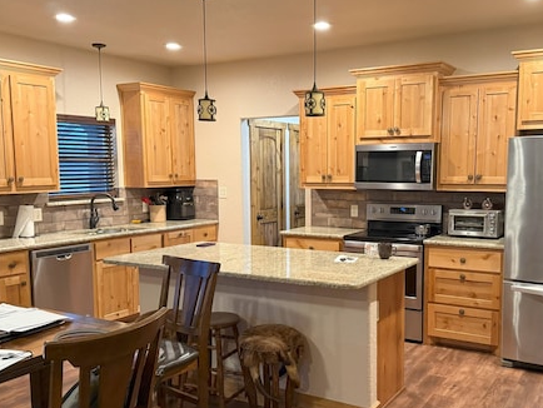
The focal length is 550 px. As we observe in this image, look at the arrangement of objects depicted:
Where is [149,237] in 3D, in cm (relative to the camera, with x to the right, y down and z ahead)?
(-122, 34, 561)

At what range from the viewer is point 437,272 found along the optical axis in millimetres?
4570

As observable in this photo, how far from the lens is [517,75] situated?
4518mm

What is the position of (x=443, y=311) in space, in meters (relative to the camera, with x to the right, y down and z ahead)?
(1.45, 0.90, 4.56)

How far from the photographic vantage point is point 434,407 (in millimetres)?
3403

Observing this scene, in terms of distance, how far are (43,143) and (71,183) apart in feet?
2.52

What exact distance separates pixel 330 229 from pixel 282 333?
267 cm

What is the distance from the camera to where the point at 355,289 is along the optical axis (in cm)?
293

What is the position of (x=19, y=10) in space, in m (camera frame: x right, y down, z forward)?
(-1.87, -1.44, 4.26)

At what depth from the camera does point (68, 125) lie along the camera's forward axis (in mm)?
5633

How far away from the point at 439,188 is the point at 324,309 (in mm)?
2243

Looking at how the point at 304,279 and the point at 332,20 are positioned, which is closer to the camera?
the point at 304,279

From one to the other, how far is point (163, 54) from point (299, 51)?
1438 millimetres

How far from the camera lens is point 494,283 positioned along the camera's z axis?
4.31 meters

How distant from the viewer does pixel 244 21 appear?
4.59 meters

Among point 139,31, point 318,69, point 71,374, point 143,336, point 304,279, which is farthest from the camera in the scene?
point 318,69

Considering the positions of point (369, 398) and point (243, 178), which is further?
point (243, 178)

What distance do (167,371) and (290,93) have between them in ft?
13.1

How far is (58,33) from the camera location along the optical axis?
16.3ft

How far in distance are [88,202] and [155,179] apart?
0.74m

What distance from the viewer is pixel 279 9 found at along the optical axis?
421 cm

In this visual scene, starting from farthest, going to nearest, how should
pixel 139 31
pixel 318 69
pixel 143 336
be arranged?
1. pixel 318 69
2. pixel 139 31
3. pixel 143 336

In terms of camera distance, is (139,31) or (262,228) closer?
(139,31)
